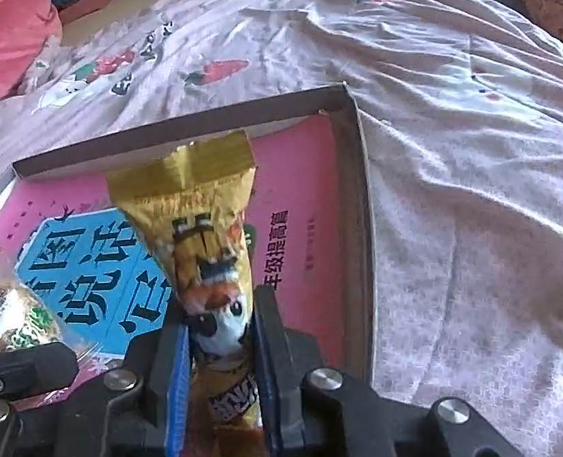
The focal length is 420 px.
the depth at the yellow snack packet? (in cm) 10
